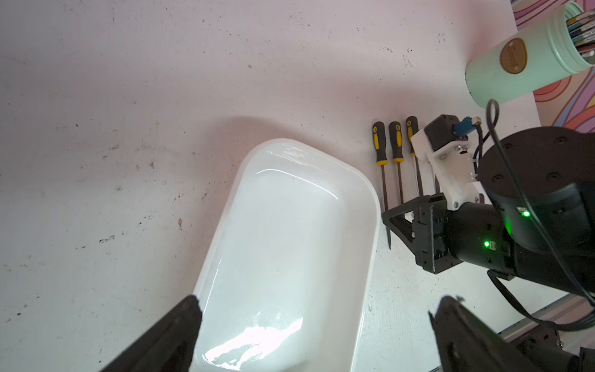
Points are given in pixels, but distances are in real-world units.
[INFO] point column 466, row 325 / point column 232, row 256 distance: 9.4 inches
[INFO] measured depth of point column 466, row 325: 2.9 inches
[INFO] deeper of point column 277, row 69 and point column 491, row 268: point column 277, row 69
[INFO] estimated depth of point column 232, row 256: 10.9 inches
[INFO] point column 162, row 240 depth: 10.2 inches
